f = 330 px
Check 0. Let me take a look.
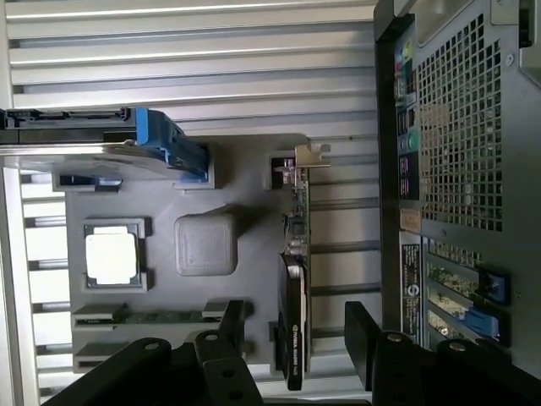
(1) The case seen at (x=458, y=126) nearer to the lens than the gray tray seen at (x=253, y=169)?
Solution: yes
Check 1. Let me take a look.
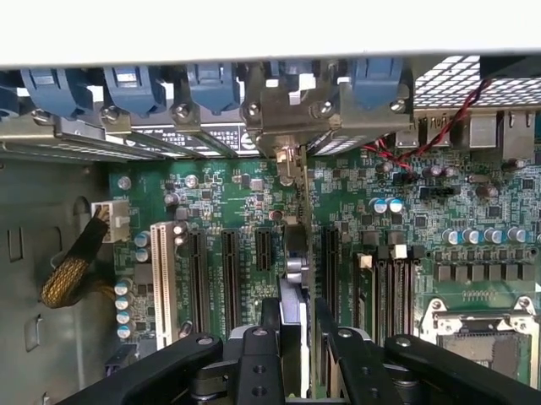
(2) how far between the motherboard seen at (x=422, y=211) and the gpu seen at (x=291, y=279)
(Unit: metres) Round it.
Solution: 0.11 m
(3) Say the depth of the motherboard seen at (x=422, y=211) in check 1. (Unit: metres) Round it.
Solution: 0.20 m
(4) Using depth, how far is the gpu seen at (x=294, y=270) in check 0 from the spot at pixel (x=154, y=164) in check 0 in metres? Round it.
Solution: 0.11 m
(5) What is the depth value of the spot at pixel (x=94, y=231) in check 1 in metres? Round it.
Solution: 0.16 m
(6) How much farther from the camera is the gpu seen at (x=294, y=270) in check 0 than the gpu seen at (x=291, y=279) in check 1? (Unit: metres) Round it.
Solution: 0.08 m
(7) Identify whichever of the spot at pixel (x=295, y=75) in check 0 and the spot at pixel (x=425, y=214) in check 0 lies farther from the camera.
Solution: the spot at pixel (x=295, y=75) in check 0
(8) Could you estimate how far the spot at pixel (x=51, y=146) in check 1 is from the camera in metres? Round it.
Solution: 0.11 m
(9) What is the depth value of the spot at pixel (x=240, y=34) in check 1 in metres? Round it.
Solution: 0.05 m
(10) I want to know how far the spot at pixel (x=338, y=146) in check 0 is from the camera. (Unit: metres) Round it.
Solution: 0.30 m
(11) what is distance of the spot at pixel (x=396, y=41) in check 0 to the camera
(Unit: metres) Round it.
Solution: 0.27 m
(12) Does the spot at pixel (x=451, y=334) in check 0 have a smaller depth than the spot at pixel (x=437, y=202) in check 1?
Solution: no
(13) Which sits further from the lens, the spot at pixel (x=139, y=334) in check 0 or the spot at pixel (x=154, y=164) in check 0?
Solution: the spot at pixel (x=139, y=334) in check 0
